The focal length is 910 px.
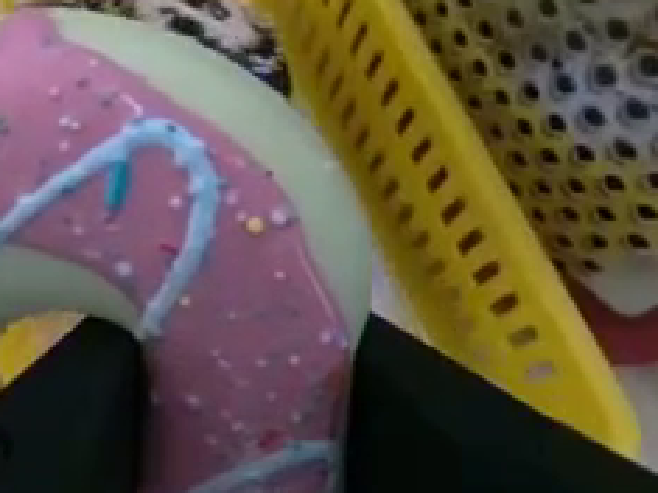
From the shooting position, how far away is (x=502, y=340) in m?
0.197

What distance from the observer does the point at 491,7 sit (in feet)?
0.590

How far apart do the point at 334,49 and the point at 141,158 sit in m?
0.136

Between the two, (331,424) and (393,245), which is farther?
(393,245)

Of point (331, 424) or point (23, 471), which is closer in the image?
point (23, 471)

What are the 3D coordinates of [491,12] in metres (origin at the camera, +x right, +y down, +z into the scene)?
(0.030, -0.045, 0.181)

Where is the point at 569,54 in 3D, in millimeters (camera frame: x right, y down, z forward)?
(41, -34, 169)

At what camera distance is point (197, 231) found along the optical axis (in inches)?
3.37

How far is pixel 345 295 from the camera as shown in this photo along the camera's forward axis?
0.300 ft

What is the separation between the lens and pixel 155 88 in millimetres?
85

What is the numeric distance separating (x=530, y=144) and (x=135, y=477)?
0.395 feet

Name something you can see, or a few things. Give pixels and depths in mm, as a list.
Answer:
- pink frosted donut [35,298]: 88 mm

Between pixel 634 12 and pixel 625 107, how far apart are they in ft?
0.057

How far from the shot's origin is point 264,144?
0.088m

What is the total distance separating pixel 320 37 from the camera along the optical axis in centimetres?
21.9

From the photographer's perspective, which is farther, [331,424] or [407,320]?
[407,320]

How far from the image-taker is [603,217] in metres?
0.186
